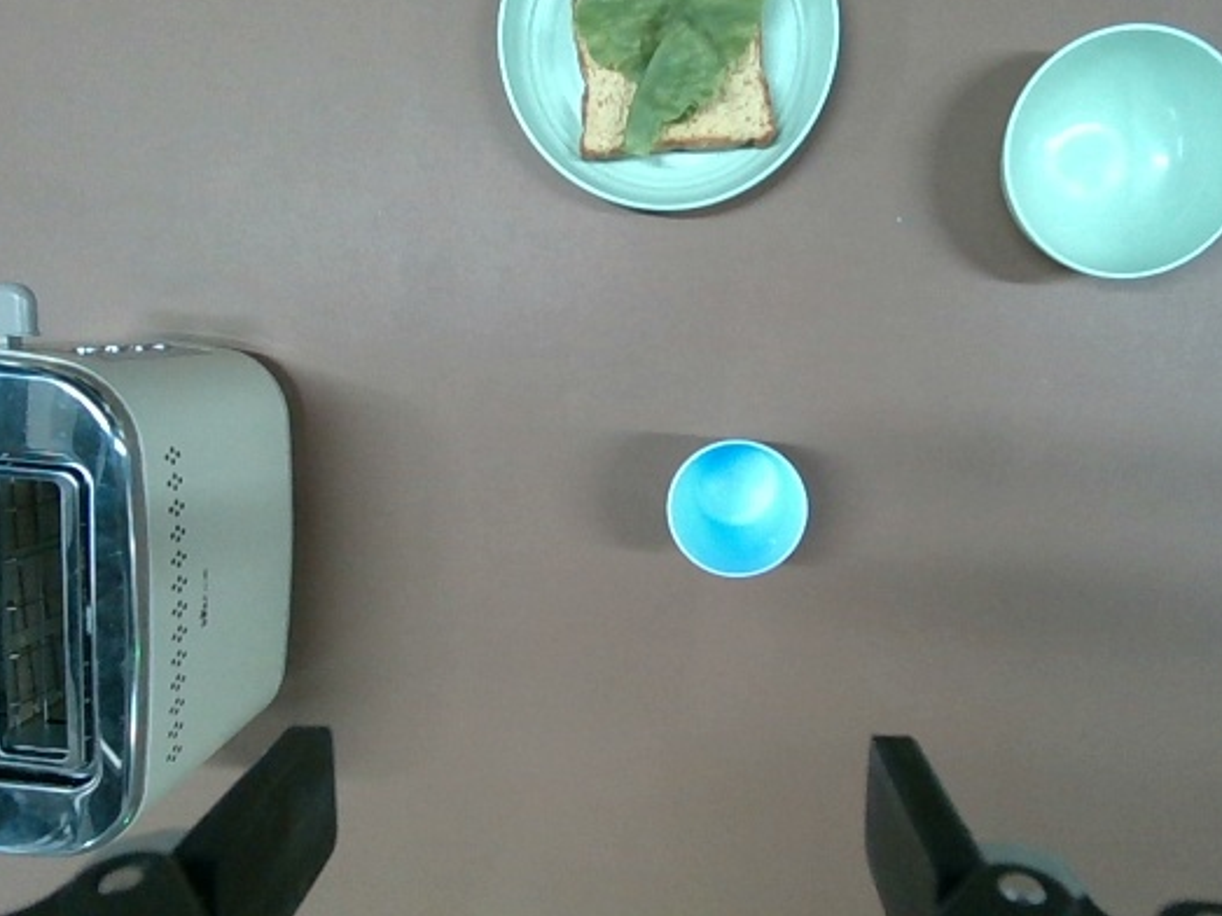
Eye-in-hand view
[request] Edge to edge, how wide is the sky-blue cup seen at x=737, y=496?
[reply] ~8.4 centimeters.
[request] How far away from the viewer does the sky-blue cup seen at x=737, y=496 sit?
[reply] ~57.4 centimeters.
